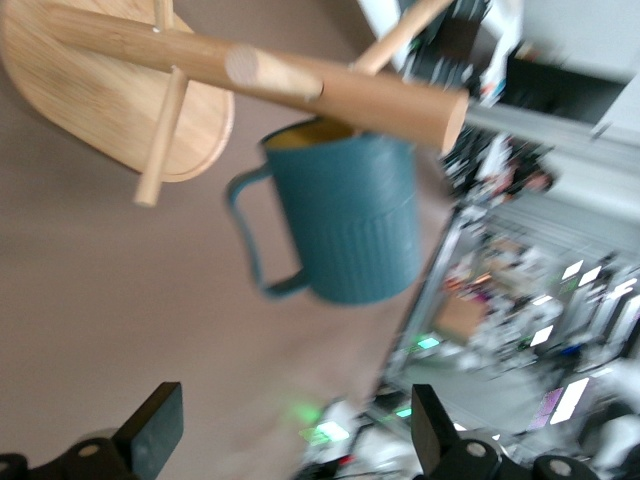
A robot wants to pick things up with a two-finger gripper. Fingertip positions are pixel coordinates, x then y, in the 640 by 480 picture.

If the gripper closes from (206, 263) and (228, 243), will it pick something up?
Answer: No

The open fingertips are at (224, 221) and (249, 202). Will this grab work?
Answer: No

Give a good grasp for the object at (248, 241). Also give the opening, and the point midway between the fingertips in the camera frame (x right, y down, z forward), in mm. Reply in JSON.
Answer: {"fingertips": [[233, 250], [252, 231]], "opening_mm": 41, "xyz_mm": [-113, -5, 549]}

